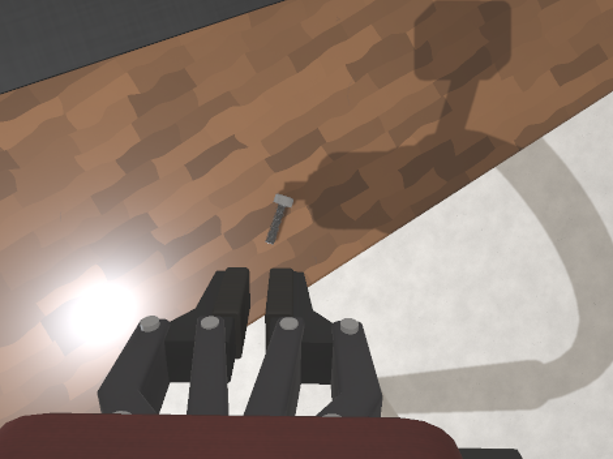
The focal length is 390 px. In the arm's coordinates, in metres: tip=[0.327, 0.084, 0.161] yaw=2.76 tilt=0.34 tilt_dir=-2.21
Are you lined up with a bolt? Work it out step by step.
Bolt: at (278, 217)
Going straight down, the gripper lands at: (258, 247)
Error right in the image ≈ 0.012 m
Error up in the image ≈ 0.019 m
Image right, in the arm's axes = (cos(yaw), sin(yaw)) = (cos(2.76), sin(2.76)) = (-0.928, 0.372)
Image up, in the arm's axes = (-sin(yaw), cos(yaw)) = (-0.372, -0.928)
Move = error right * image right + error up * image up = 0.012 * (-0.928, 0.372) + 0.019 * (-0.372, -0.928) = (-0.018, -0.013) m
New position = tip + move = (0.327, 0.084) + (-0.018, -0.013) = (0.309, 0.071) m
Distance to move = sqrt((-0.018)^2 + (-0.013)^2) = 0.022 m
Lined up (within 0.02 m)? 0.022 >= 0.02, so no
